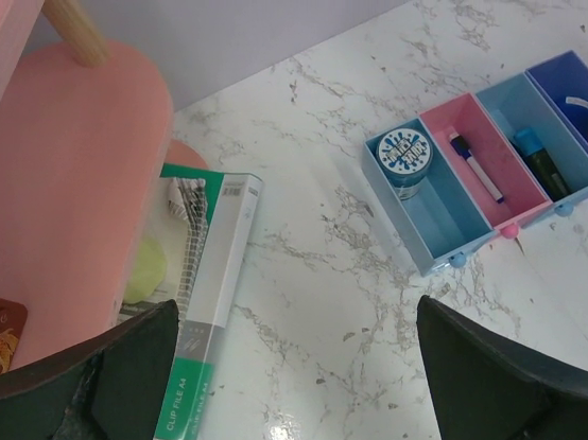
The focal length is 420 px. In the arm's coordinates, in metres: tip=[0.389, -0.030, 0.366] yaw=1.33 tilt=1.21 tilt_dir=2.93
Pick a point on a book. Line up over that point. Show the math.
Book: pixel (214, 286)
Spot straight below the gripper: (322, 369)
Offset right in the image ≈ -0.120 m
Offset up in the image ≈ 0.089 m
Image right, in the arm's axes = (cos(yaw), sin(yaw)) = (cos(1.33), sin(1.33)) = (0.238, 0.971)
Image up, in the arm's axes = (-sin(yaw), cos(yaw)) = (-0.971, 0.238)
Move = offset right * image right + offset up * image up = -0.120 * (0.238, 0.971) + 0.089 * (-0.971, 0.238) = (-0.115, -0.095) m
Goal = tip + move = (0.389, -0.030) + (-0.115, -0.095) = (0.274, -0.125) m
Length of the move = sqrt((-0.115)^2 + (-0.095)^2) = 0.149 m
Lined up already (within 0.02 m)? 0.149 >= 0.02, so no
